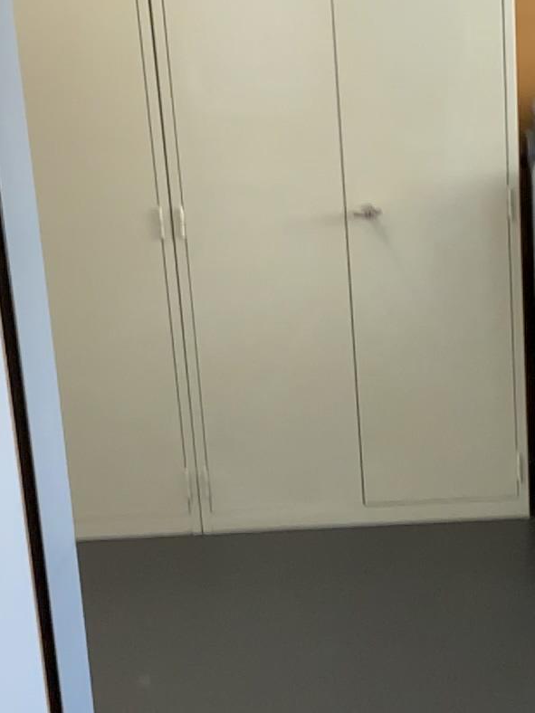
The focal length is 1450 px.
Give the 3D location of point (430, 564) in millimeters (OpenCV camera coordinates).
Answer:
(457, 583, 4043)

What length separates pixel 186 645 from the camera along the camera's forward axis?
3648 millimetres

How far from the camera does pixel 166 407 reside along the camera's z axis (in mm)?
4325

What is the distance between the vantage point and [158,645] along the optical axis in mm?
3665

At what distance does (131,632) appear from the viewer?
377 centimetres

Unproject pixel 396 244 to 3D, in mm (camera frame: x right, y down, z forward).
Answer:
(371, -319, 4151)

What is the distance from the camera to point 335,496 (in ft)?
14.2

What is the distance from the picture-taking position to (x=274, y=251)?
13.8 feet

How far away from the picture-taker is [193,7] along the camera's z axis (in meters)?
4.05

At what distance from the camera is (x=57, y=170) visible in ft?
13.9

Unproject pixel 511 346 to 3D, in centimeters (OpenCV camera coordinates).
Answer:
(71, -3, 418)

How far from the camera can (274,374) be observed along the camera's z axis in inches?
168
